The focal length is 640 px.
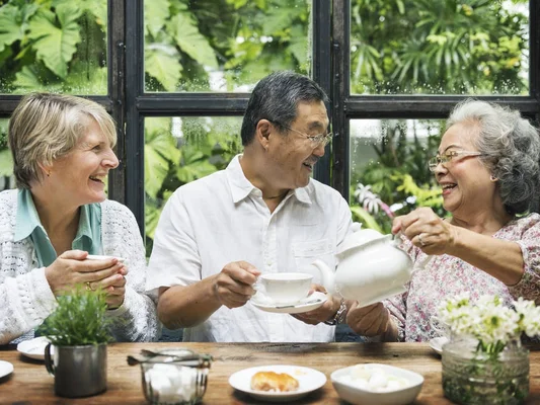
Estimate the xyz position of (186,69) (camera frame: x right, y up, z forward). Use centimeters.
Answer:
(-37, 60, 286)

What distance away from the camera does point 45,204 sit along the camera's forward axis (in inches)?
86.7

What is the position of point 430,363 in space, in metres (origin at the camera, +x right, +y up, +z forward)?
(0.41, -0.42, 1.66)

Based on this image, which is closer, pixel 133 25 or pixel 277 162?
pixel 277 162

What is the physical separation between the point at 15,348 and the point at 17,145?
2.39ft

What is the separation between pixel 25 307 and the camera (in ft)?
5.93

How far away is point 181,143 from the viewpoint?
2876mm

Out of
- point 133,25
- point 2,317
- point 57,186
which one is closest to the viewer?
point 2,317

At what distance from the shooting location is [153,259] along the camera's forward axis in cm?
222

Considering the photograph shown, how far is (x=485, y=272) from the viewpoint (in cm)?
203

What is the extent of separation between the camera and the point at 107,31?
282 cm

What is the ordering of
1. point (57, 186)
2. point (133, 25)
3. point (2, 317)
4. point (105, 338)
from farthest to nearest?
point (133, 25), point (57, 186), point (2, 317), point (105, 338)

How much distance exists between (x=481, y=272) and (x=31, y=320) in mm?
1393

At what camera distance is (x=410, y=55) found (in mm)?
2899

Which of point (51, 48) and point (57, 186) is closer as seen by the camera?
point (57, 186)

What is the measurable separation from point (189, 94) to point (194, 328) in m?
1.08

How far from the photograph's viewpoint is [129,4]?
2789mm

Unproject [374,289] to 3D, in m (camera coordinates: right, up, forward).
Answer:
(0.26, -0.21, 1.58)

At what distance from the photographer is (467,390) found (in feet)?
4.39

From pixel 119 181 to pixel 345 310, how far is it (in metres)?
1.25

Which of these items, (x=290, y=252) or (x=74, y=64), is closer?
(x=290, y=252)

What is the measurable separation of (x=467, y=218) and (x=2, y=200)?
1575 millimetres

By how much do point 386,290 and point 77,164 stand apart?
3.76ft
